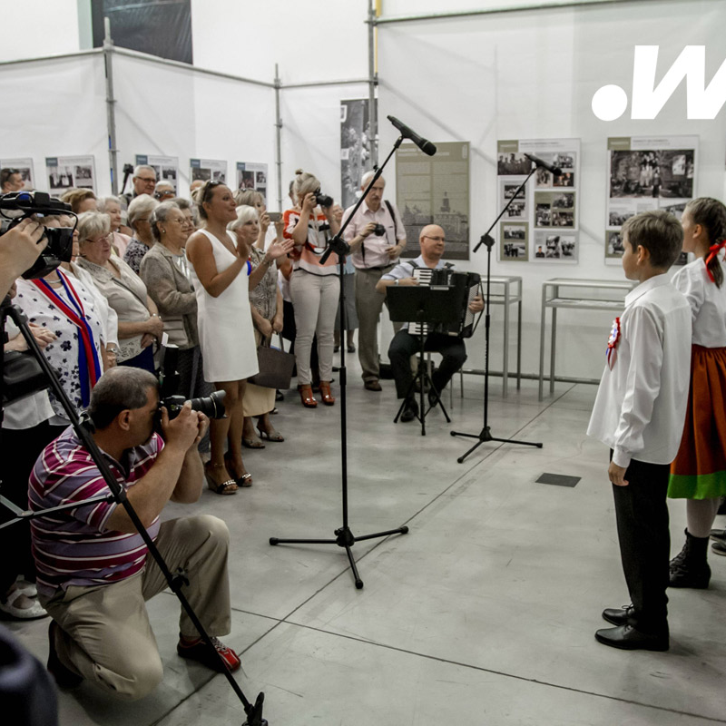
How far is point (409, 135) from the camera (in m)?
3.312
